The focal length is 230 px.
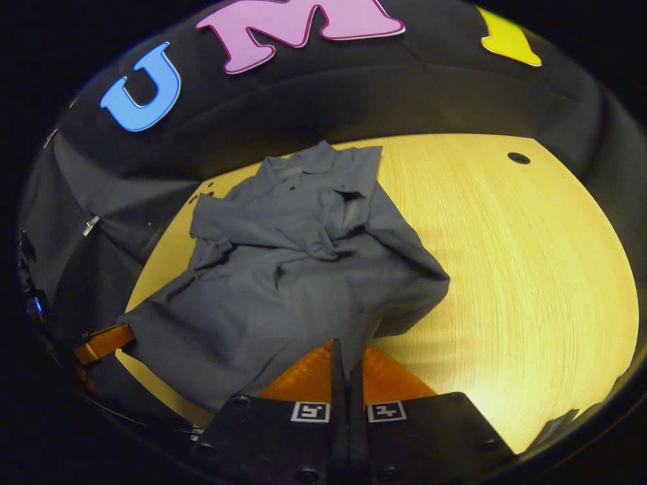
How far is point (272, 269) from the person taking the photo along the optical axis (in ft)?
1.039

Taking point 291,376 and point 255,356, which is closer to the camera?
point 291,376

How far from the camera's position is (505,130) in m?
0.348

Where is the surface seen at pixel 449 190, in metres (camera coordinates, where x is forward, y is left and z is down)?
(0.322, -0.212, -0.103)

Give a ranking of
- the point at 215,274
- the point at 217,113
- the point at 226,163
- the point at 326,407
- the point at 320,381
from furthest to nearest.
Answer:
the point at 226,163, the point at 217,113, the point at 215,274, the point at 320,381, the point at 326,407

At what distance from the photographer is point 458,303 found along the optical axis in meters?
0.209

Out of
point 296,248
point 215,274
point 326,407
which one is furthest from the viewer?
point 215,274

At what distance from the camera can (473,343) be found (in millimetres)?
171

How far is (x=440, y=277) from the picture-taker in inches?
9.23

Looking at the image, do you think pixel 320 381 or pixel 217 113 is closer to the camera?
pixel 320 381

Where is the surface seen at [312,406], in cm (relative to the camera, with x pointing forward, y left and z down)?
(6.3, 0.6, 7.1)

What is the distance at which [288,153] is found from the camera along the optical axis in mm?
590

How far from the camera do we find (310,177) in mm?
471

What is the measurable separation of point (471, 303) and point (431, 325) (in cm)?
5.6

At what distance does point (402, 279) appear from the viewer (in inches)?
10.14

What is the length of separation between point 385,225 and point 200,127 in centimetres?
55.3

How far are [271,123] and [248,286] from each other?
1.428 feet

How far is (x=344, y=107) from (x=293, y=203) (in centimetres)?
27.6

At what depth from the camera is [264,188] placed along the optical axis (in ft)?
1.645

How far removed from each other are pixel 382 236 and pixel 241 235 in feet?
0.759

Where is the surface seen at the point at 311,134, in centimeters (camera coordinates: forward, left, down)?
(50.4, 3.7, -31.4)

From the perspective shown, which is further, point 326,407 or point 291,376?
point 291,376

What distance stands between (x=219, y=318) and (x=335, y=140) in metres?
0.526
